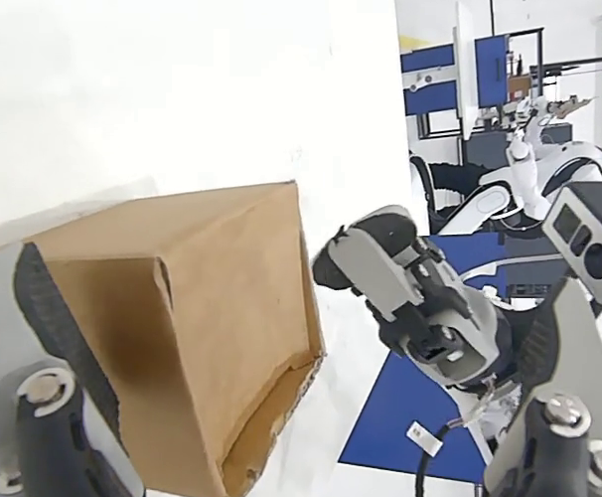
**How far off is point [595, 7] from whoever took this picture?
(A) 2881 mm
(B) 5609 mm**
B

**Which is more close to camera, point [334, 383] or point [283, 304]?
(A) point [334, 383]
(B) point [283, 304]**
B

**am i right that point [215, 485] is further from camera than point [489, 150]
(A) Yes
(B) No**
B

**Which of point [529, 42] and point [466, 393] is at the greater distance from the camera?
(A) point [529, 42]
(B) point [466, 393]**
A

